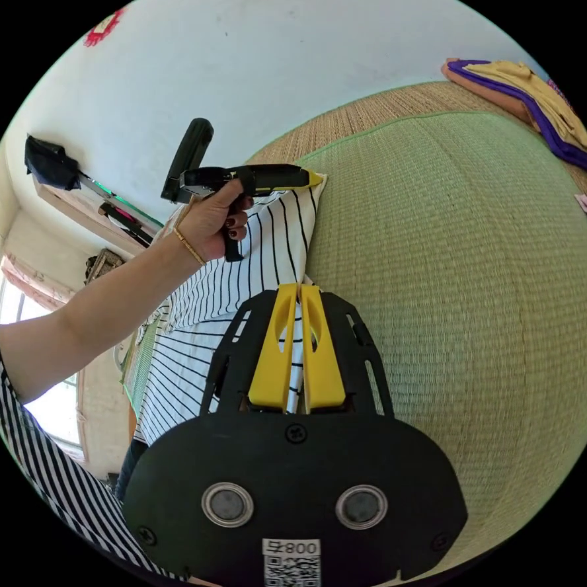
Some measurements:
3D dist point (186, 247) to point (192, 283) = 24.2 cm
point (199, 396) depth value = 25.4 cm
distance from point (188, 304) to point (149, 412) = 34.3 cm
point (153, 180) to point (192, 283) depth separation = 26.9 cm
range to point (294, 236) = 24.5 cm
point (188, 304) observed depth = 40.0 cm
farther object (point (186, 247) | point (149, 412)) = point (149, 412)
